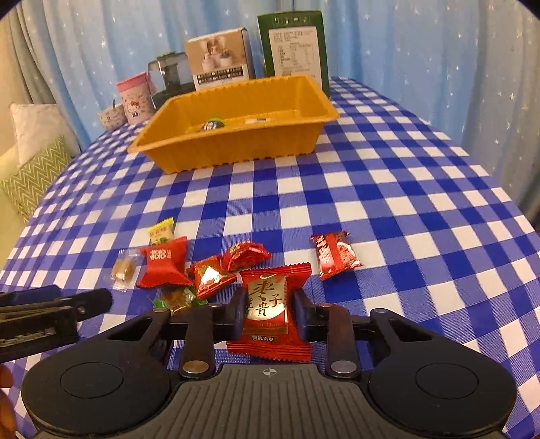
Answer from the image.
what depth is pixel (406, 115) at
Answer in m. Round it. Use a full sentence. Relative to the camera, pixel (406, 115) sits at a depth of 0.39 m.
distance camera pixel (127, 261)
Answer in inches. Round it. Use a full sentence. The distance between the lens and pixel (127, 261) is 9 in.
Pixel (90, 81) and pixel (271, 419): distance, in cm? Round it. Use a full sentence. Measured in 3D, the distance from pixel (90, 81) to pixel (271, 419) is 141 cm.
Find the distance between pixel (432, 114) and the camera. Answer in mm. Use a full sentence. The distance from the camera to pixel (432, 114) is 685 mm.
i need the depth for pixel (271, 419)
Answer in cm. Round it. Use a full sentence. From where the picture was taken, pixel (271, 419) is about 4 cm away.
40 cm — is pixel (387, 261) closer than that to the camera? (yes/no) Yes.
